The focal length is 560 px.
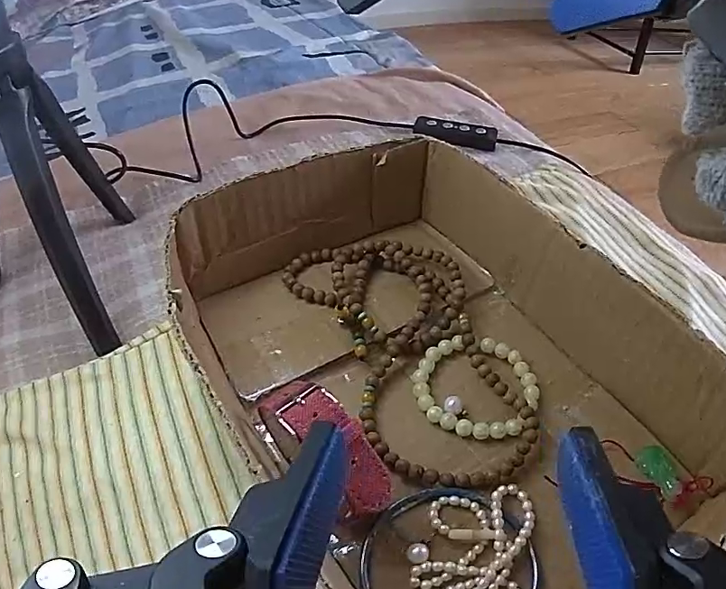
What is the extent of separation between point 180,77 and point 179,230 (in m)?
0.421

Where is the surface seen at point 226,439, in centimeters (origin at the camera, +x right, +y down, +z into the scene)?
(-6.4, 6.6, 24.6)

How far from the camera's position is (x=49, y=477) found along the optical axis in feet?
0.741

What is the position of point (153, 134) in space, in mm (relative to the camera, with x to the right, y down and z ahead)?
(-190, -140, 459)

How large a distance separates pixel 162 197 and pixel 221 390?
232 millimetres

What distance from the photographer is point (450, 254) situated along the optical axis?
0.329 m

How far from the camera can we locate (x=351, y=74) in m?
0.554

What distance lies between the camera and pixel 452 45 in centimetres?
157.0

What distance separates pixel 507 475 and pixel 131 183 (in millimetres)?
346

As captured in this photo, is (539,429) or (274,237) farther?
(274,237)

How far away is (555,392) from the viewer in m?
0.257

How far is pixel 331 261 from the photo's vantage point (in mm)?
325

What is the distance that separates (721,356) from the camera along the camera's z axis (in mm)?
195

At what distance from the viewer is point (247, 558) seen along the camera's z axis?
0.252ft

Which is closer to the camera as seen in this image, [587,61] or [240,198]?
[240,198]

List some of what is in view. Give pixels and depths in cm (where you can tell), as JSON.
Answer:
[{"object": "cardboard box", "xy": [636, 306], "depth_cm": 23.1}, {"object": "pearl strand", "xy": [473, 567]}, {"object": "green pendant", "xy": [658, 470], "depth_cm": 21.3}, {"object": "striped cloth", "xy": [22, 495], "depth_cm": 21.8}, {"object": "red watch strap", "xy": [358, 450]}, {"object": "brown bead necklace", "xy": [410, 306]}]

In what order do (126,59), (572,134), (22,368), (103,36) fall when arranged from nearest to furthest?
1. (22,368)
2. (126,59)
3. (103,36)
4. (572,134)

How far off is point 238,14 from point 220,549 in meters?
0.901
